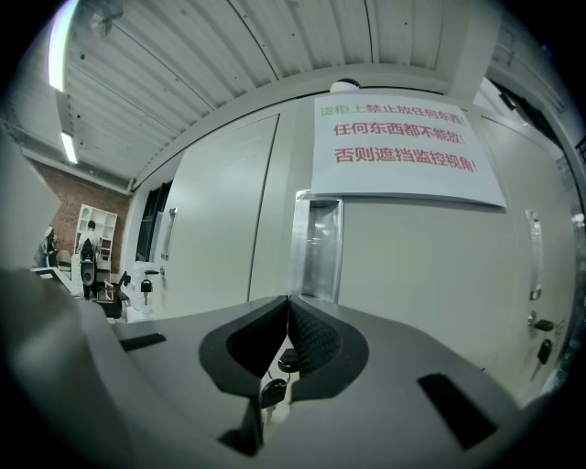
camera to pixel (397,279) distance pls around 3.5 inches
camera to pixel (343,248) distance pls around 4.3 inches
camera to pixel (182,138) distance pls around 51.1 inches
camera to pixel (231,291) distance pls around 5.6 inches
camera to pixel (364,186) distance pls around 4.4 inches
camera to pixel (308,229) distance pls around 4.9 inches
